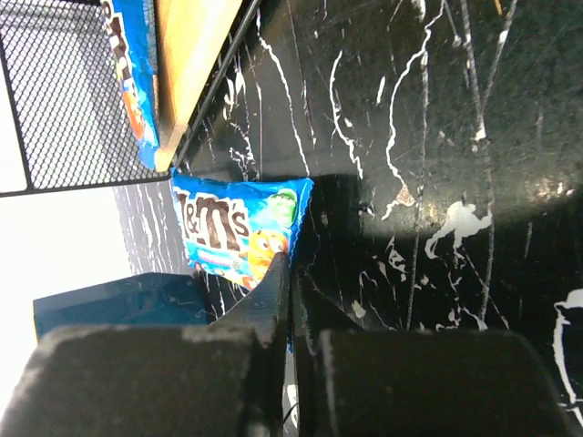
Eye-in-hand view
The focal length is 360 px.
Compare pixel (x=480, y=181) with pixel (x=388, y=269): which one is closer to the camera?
pixel (x=480, y=181)

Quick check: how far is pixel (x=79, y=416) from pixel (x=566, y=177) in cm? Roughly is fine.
9

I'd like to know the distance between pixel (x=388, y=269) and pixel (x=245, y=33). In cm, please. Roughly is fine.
12

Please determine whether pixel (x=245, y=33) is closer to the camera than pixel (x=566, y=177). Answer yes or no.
no

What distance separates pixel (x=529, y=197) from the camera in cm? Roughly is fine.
8

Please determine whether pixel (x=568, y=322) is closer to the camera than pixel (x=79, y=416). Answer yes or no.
no

